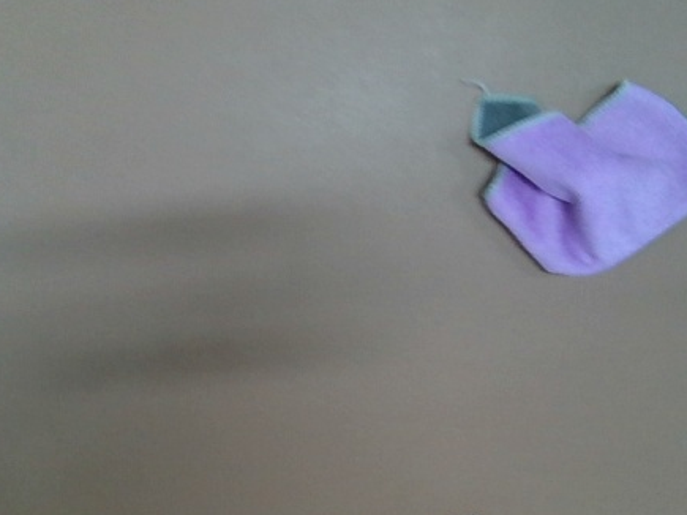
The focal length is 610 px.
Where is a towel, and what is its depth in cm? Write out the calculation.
Pixel: (600, 179)
Endpoints: (589, 111), (603, 270)
Size in pixels = sqrt((603 - 589)**2 + (270 - 111)**2) = 160 px
True size ~ 12.4 cm
Distance from the camera = focal length * true size / size in pixels = 610 * 12.4 / 160 = 47.3 cm
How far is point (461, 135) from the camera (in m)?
0.473
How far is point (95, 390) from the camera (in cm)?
51.3
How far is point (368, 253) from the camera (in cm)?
49.2
